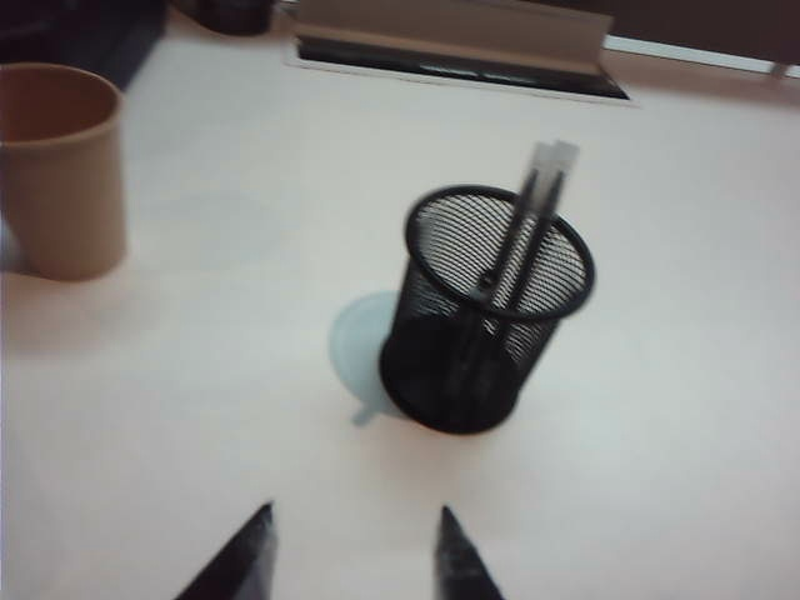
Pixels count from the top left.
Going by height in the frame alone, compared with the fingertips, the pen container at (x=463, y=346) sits higher.
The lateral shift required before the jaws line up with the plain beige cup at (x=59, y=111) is 7 inches left.
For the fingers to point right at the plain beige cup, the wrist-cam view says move up.
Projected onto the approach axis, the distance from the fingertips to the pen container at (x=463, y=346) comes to 6 inches.
